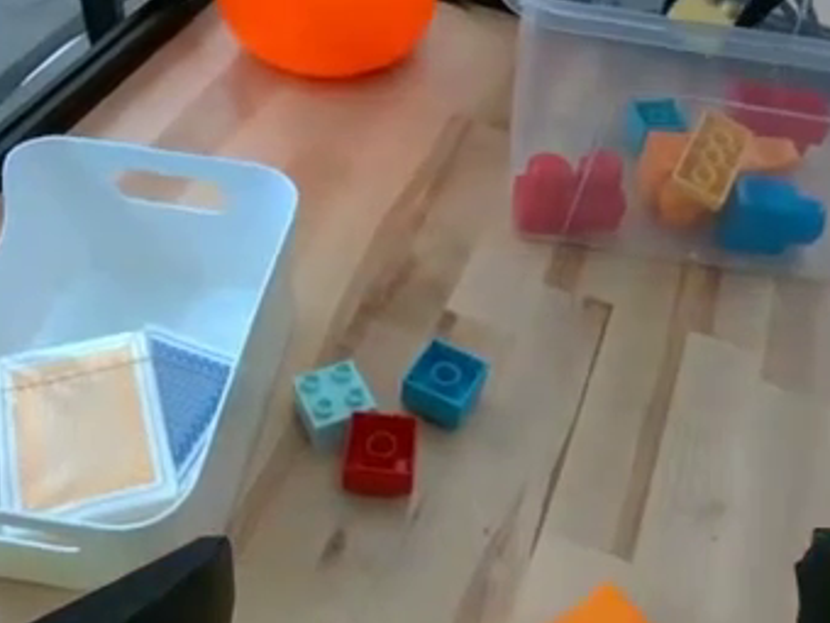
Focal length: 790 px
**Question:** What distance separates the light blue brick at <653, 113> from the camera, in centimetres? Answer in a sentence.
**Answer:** In camera coordinates, the light blue brick at <653, 113> has a depth of 40.1 centimetres.

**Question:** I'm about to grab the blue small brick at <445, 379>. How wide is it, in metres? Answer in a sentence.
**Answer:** The true width of the blue small brick at <445, 379> is 0.037 metres.

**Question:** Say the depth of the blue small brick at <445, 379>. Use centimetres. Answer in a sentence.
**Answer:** The blue small brick at <445, 379> is at a depth of 38.8 centimetres.

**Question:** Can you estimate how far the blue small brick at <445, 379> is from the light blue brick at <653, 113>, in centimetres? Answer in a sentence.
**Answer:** The blue small brick at <445, 379> lies at a distance from the light blue brick at <653, 113> of about 17.3 centimetres.

